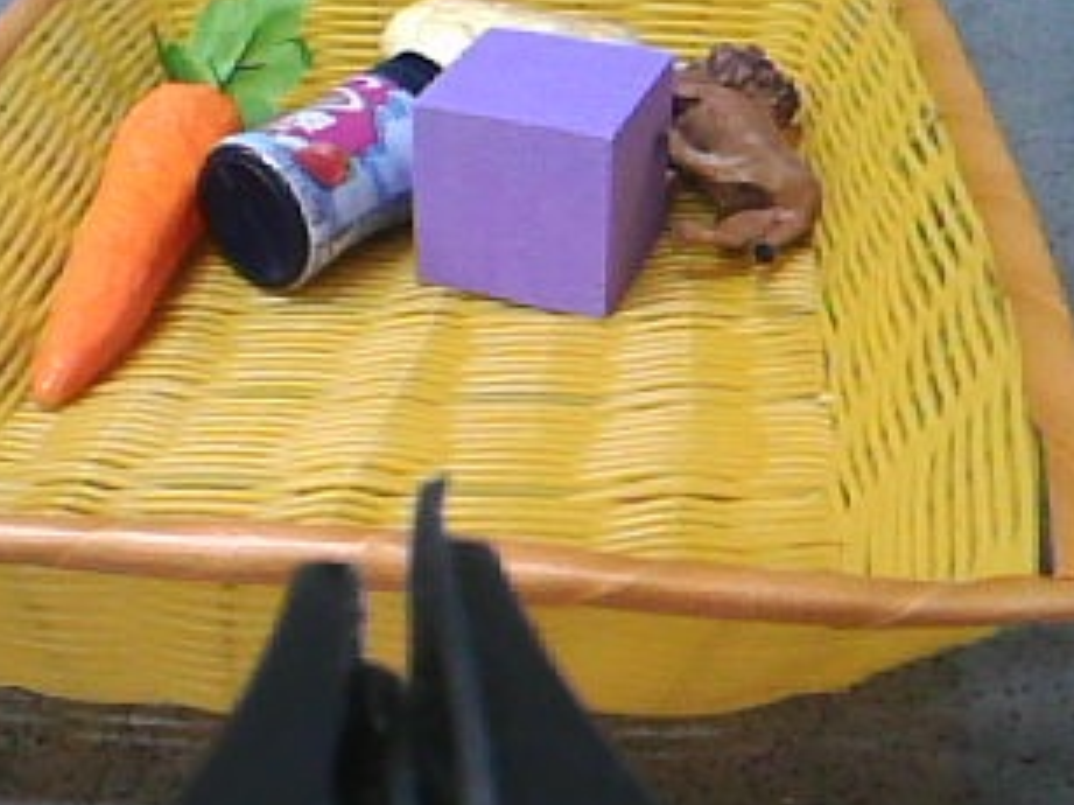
How wide is the purple box, for grasping purposes? Roughly is fine.
8 centimeters

Give me the range from the camera to the small can. Roughly is fine.
49 centimeters

Along the viewing direction, how far away is the toy carrot? Roughly is fine.
57 centimeters

